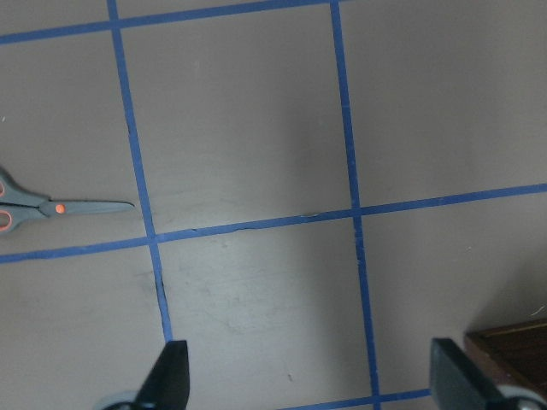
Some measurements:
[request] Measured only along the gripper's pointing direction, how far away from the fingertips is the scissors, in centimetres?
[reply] 29.6 centimeters
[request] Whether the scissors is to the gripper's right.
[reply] No
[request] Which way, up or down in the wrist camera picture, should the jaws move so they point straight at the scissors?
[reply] Up
